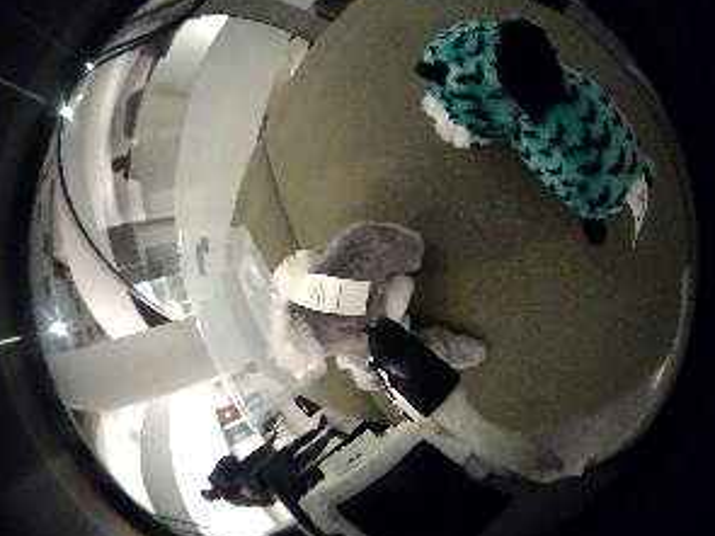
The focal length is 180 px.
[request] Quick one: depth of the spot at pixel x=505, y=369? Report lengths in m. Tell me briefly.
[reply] Looking through the camera, the spot at pixel x=505, y=369 is about 0.134 m away.
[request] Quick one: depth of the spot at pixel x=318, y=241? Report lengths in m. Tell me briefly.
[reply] Looking through the camera, the spot at pixel x=318, y=241 is about 0.275 m away.
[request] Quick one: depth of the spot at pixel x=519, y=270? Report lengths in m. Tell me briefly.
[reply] Looking through the camera, the spot at pixel x=519, y=270 is about 0.112 m away.
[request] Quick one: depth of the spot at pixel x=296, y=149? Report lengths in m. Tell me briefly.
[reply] Looking through the camera, the spot at pixel x=296, y=149 is about 0.266 m away.
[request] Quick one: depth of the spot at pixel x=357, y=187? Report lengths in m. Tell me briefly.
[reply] Looking through the camera, the spot at pixel x=357, y=187 is about 0.203 m away.
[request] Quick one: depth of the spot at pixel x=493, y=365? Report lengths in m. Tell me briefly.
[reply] Looking through the camera, the spot at pixel x=493, y=365 is about 0.142 m away.
